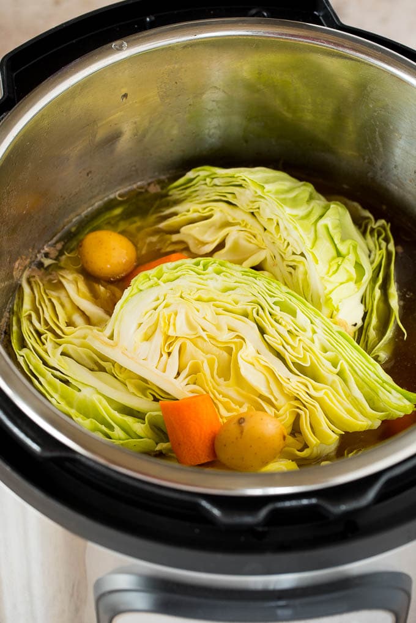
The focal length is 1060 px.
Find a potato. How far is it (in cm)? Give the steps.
Location: (249, 440)
Endpoints: (216, 454), (284, 428)
Size in pixels = sqrt((284 - 216)^2 + (454 - 428)^2) = 73 px
Real size: about 3.4 cm
Distance from the camera = focal length * real size / size in pixels = 1060 * 3.4 / 73 = 49.4 cm
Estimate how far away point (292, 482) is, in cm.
43.4
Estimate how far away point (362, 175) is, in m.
0.678
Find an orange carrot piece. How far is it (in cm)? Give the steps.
Location: (192, 428)
Endpoints: (186, 398), (199, 464)
Size in pixels = sqrt((199 - 186)^2 + (464 - 398)^2) = 67 px
Real size: about 3.3 cm
Distance from the camera = focal length * real size / size in pixels = 1060 * 3.3 / 67 = 52.2 cm
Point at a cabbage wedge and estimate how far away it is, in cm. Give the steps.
Location: (290, 243)
Endpoints: (170, 185), (396, 297)
Size in pixels = sqrt((396 - 170)^2 + (297 - 185)^2) = 252 px
Real size: about 15.1 cm
Distance from the camera = focal length * real size / size in pixels = 1060 * 15.1 / 252 = 63.5 cm
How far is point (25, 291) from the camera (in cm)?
62.5
